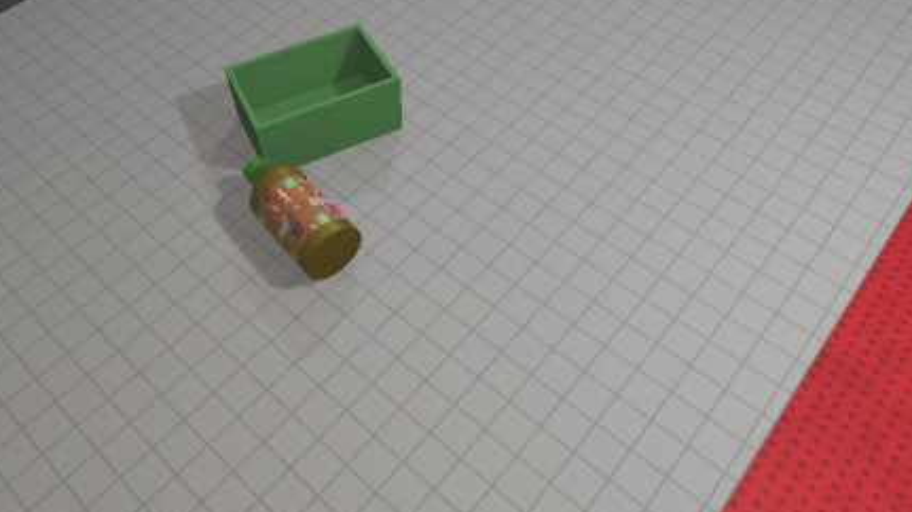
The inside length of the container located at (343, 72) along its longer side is 0.159m.
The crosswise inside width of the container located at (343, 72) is 0.099m.
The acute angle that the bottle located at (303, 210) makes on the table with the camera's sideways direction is 48 degrees.
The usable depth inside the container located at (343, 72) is 0.073m.
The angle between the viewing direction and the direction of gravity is 34 degrees.
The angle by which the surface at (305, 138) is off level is 90 degrees.
